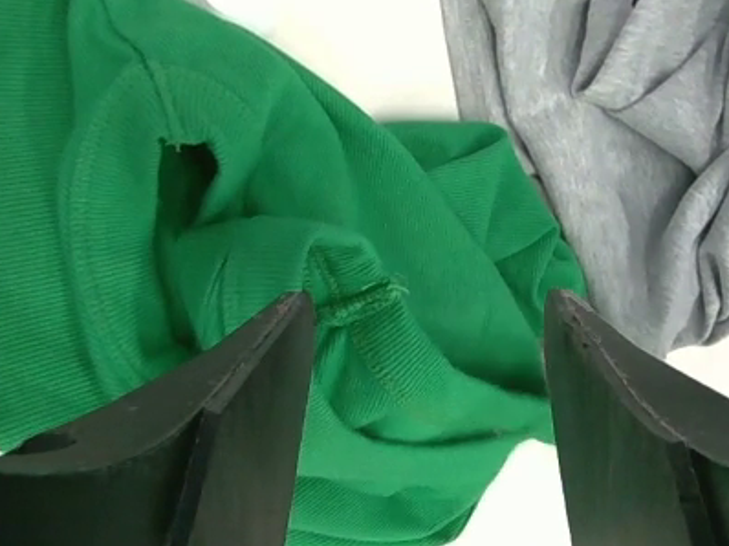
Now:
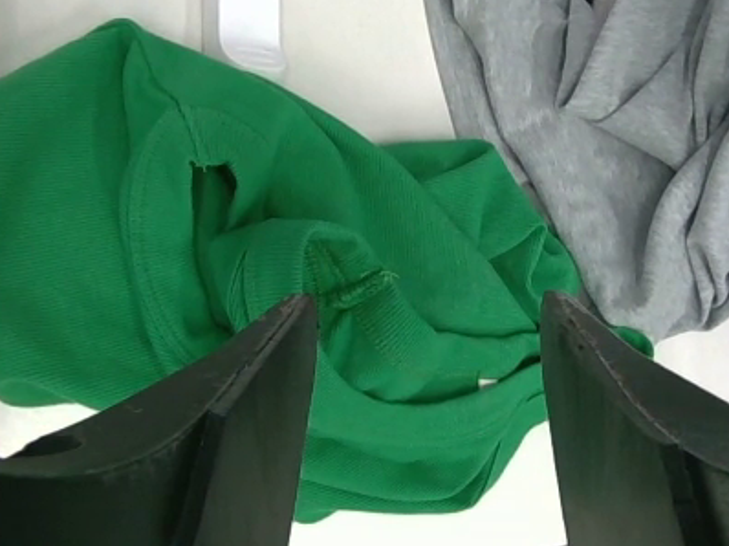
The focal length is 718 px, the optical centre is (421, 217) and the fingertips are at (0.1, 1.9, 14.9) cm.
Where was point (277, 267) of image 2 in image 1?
[268, 280]
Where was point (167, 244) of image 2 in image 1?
[121, 240]
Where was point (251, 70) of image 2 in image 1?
[236, 21]
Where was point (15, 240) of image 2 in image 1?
out of view
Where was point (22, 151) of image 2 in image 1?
out of view
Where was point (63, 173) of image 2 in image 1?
out of view
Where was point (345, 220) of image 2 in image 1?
[343, 218]
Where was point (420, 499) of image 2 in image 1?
[399, 539]
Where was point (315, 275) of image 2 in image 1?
[306, 285]
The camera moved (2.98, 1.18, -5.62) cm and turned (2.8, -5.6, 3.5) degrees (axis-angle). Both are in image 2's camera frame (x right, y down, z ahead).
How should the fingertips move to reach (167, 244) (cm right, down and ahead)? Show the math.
Match in image 1: (121, 240)
Lens distortion: small
Corrected for the turn = (121, 240) rotated by (-2.8, 5.6, -3.5) degrees = (202, 289)
Parallax in y = 289 - 244 = 45 px
Pixels from centre = 289 - 217 = 72 px
Depth = (focal length * move down - pixels from centre * move ahead) / parallax = (718 * 1.18 - 72 * (-5.62)) / 45 = (847.24 - (-404.64)) / 45 = 1251.88 / 45 = 27.8 cm
Right of the camera = (x - centre x) * depth / focal length = (167 - 421) * 27.8 / 718 = -9.8 cm
Down from the camera = (y - centre y) * depth / focal length = (244 - 217) * 27.8 / 718 = 1.0 cm
Offset = (right, down, depth) - fingertips = (-9.8, 1.0, 27.8) - (0.1, 1.9, 14.9) = (-9.9, -0.9, 12.9) cm
Is that point where the fingertips would close? no
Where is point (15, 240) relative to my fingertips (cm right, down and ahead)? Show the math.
Match in image 1: out of view, so can't triangulate
Depth by eye ≈ 24.9 cm
Right of the camera = (x - centre x) * depth / focal length = (15 - 421) * 24.9 / 718 = -14.1 cm
Down from the camera = (y - centre y) * depth / focal length = (240 - 217) * 24.9 / 718 = 0.8 cm
Offset = (right, down, depth) - fingertips = (-14.1, 0.8, 24.9) - (0.1, 1.9, 14.9) = (-14.2, -1.1, 10.0) cm
Is that point where the fingertips would close? no
